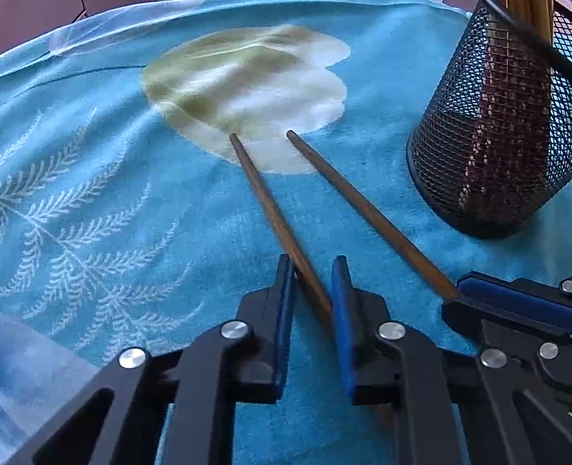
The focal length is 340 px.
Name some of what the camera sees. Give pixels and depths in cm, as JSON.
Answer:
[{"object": "table", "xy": [90, 169], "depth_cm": 14.4}]

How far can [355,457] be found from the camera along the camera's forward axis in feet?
0.339

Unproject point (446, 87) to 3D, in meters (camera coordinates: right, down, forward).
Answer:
(0.071, -0.063, 0.126)

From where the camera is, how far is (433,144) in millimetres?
140

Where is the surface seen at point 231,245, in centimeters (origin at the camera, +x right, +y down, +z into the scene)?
(-2.3, 0.6, 13.7)

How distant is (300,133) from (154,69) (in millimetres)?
103

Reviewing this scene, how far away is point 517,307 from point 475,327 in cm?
2.0

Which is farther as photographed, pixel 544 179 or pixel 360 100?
pixel 360 100

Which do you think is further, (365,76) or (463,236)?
(365,76)

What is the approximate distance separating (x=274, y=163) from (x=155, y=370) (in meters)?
0.109

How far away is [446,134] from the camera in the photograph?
129 mm

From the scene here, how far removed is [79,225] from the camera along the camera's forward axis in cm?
13.4

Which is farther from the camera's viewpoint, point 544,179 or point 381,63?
point 381,63

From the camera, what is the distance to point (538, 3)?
87 mm

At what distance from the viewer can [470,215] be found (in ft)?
0.452

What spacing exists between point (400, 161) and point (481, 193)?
0.048 m

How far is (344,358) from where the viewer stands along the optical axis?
0.081 m

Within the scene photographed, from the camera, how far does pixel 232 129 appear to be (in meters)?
0.162
